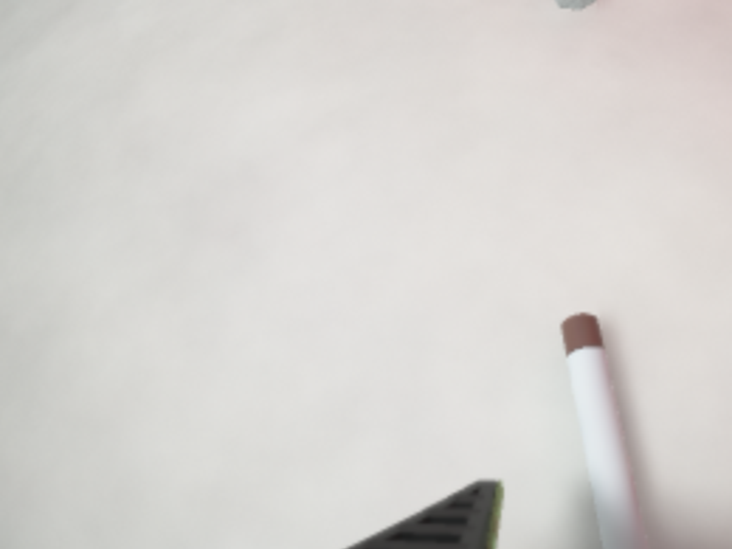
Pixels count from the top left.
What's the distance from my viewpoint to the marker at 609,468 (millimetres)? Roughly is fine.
approx. 143 mm
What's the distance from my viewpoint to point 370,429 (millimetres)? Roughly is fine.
approx. 180 mm
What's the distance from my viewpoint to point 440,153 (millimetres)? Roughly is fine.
approx. 231 mm
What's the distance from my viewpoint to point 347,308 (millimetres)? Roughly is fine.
approx. 205 mm
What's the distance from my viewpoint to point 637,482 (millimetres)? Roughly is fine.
approx. 149 mm
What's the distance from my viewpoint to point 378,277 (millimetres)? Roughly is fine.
approx. 208 mm
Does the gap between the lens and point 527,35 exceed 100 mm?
yes
